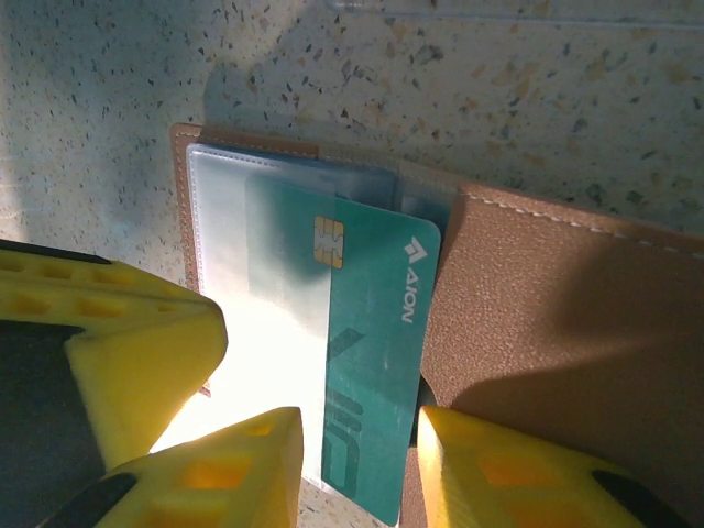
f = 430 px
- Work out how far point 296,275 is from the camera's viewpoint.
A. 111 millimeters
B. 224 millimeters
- A
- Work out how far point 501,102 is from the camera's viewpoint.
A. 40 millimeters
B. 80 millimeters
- B
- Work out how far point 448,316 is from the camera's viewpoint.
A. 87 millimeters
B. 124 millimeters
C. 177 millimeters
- A
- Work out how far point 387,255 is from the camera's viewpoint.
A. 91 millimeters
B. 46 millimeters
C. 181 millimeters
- A
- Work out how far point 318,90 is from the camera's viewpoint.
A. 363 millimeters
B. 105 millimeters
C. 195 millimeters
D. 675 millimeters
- B
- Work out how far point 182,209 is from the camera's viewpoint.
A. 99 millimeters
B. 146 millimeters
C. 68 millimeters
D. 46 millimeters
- B
